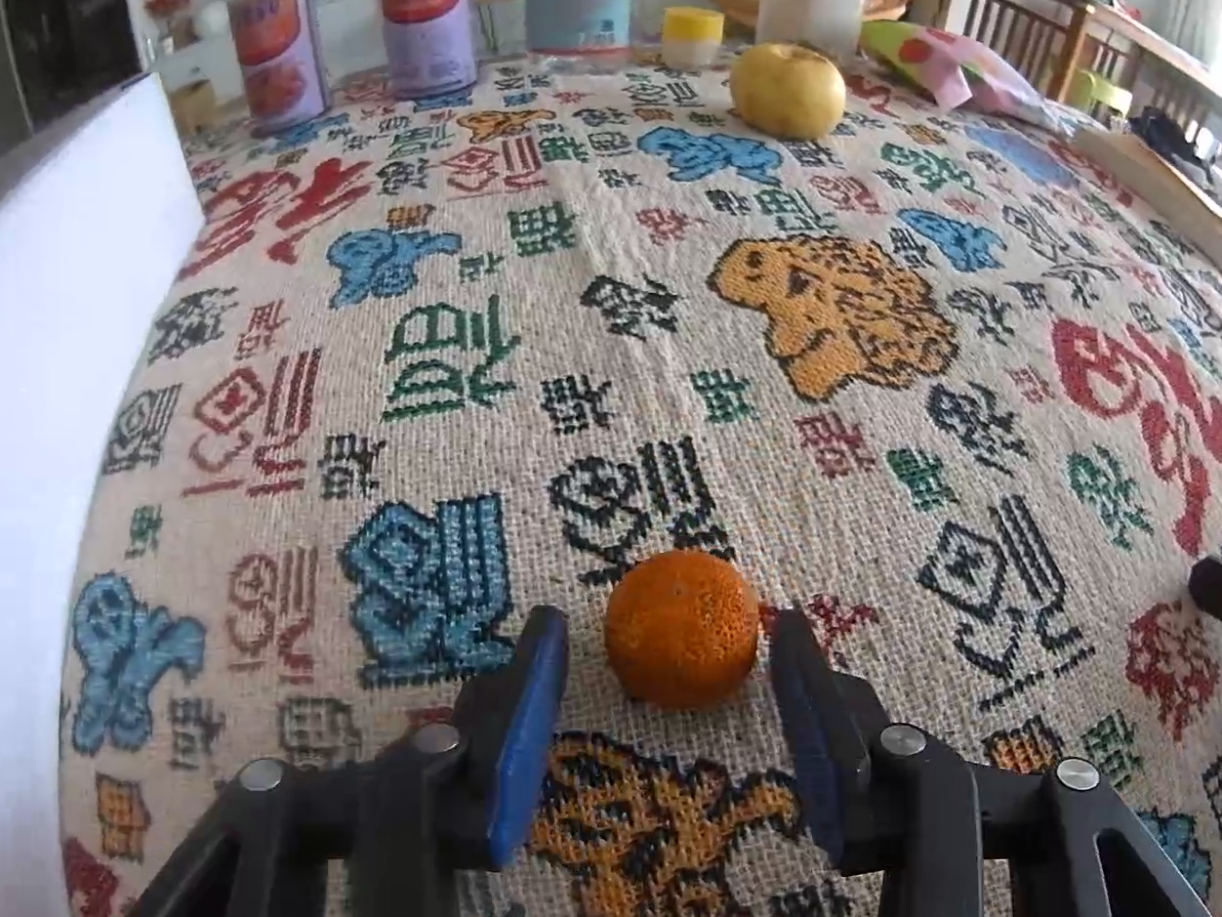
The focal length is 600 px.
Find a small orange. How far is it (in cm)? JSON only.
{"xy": [684, 613], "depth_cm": 10.5}
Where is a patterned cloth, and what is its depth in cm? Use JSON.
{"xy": [484, 349], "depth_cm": 18.3}
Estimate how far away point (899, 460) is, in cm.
16.4
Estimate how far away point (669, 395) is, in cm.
17.2
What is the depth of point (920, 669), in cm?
12.7
